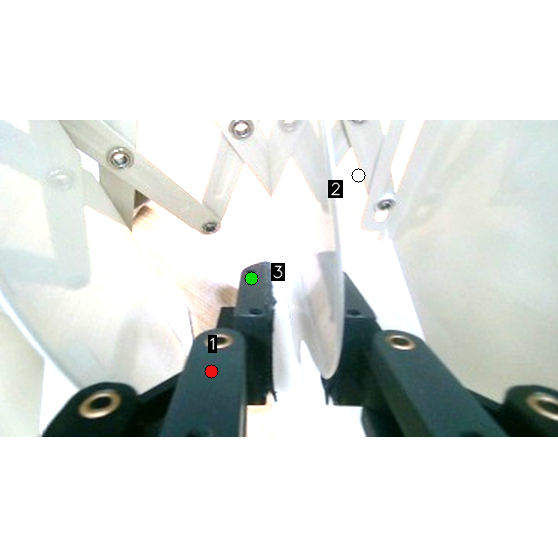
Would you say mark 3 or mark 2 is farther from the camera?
mark 2
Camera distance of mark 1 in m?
0.060 m
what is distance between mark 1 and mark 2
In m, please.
0.215 m
